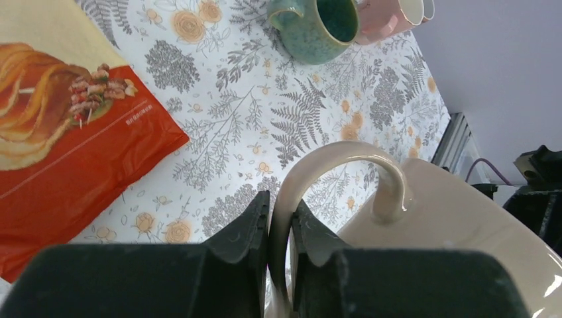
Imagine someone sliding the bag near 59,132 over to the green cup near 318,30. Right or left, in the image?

Right

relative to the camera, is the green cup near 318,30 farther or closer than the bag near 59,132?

Farther

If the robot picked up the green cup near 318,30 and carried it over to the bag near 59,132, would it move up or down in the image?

Down

